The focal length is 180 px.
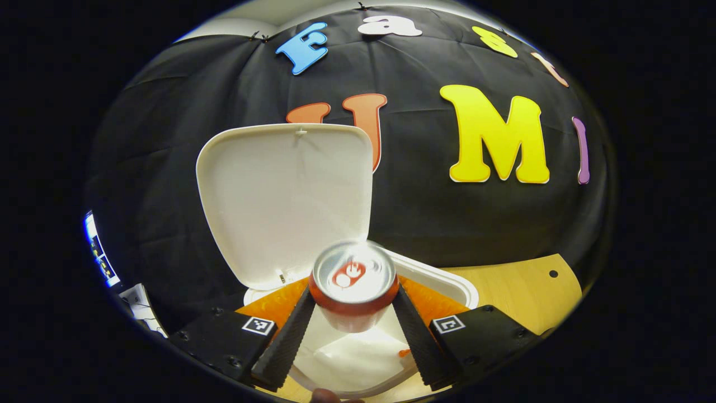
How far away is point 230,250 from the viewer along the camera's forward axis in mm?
133

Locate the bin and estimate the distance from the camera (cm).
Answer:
[447,280], 16.1 cm

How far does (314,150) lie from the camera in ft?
0.536

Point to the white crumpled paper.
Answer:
(358, 358)

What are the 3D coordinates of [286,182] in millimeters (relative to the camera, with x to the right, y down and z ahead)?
(-66, -26, 157)

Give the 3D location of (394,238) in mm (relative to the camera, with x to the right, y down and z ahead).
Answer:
(104, 100, 489)

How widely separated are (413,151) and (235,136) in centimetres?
38.9

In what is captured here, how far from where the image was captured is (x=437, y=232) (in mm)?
450

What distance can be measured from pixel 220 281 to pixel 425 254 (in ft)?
2.598

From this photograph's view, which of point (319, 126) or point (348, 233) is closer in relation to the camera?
point (319, 126)

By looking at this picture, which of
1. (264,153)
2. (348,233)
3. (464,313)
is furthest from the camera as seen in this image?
(348,233)

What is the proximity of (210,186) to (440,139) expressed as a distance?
1.476 feet

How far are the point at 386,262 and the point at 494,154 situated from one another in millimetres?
444

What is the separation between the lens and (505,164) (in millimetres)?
334

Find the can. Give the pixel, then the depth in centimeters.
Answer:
(354,291), 9.6 centimeters

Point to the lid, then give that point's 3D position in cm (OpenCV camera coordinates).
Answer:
(285, 201), at (-6.9, -0.5, 16.3)

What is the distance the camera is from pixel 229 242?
131 millimetres

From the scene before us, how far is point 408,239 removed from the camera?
47.9 centimetres

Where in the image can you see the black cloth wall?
(168, 140)

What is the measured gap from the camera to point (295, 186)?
164 millimetres

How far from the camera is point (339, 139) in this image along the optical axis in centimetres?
17.7

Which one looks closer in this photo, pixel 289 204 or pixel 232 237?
pixel 232 237
